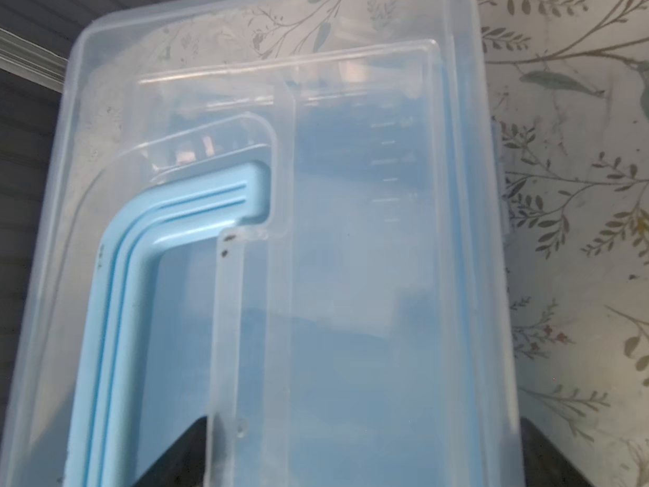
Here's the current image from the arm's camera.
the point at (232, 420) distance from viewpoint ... 0.099 meters
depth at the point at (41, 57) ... 0.711 meters
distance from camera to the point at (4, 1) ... 0.595 meters
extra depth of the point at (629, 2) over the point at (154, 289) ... 0.056 meters
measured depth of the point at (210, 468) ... 0.093 meters
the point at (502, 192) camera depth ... 0.187 meters
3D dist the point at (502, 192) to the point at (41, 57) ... 0.860 meters
